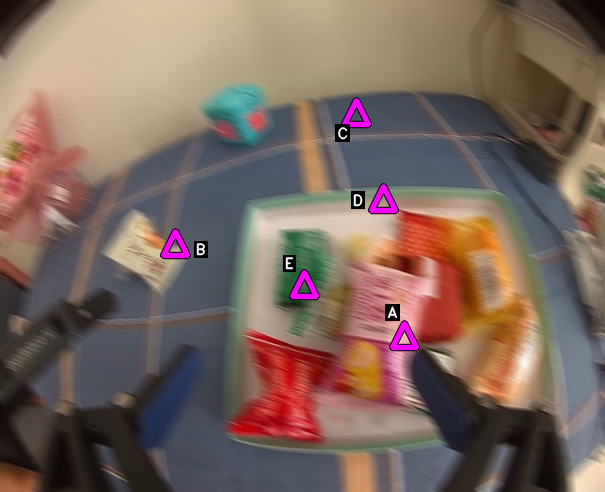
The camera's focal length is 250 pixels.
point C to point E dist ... 327 mm.
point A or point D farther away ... Point D.
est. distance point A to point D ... 152 mm.
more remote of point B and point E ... Point B.
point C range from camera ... 376 mm.
